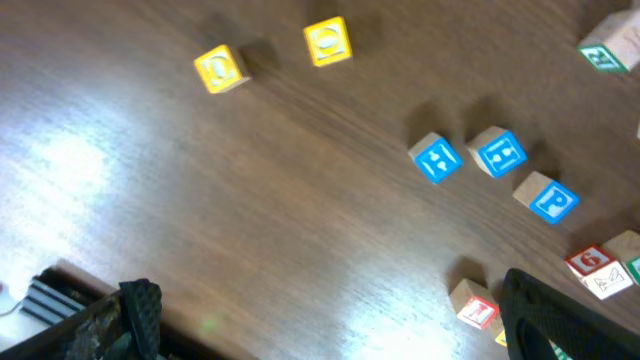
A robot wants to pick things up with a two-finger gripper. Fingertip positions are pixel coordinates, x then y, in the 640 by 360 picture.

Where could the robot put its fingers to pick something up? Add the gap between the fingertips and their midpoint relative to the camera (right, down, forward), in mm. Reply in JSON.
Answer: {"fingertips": [[409, 173], [455, 135]], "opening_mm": 53, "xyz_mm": [102, -24, 298]}

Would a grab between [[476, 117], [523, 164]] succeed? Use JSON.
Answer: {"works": true}

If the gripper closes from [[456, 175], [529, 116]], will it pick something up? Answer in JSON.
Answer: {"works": false, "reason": "blocked"}

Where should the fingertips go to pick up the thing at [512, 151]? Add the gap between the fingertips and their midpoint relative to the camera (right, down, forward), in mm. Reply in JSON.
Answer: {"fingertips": [[464, 166], [517, 131]], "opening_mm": 54, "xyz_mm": [153, -28, 292]}

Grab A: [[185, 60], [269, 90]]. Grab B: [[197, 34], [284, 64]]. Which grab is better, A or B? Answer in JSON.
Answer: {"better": "A", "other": "slips"}

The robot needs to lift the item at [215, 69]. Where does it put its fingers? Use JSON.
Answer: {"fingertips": [[209, 40], [250, 96]]}

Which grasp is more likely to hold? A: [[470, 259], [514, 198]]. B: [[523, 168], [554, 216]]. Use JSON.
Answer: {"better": "B", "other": "finger_hits_object"}

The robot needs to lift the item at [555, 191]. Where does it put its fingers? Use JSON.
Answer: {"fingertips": [[532, 224], [545, 159]]}

